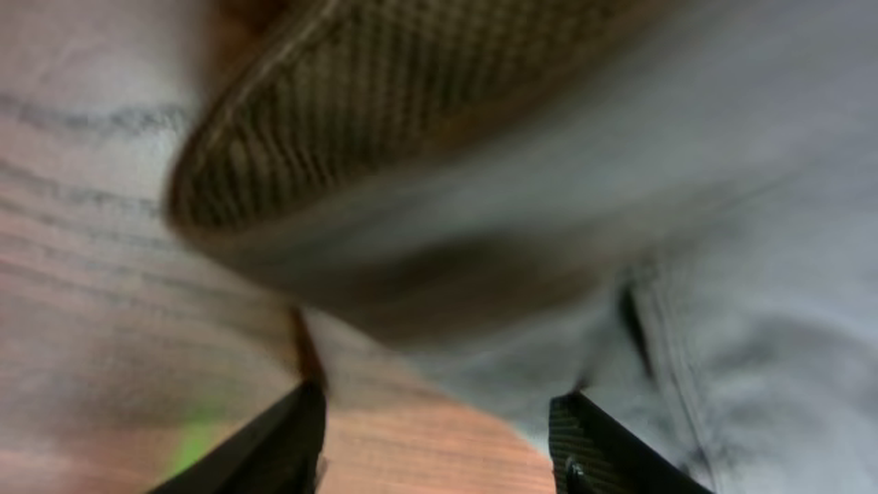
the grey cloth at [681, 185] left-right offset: 0.037m right
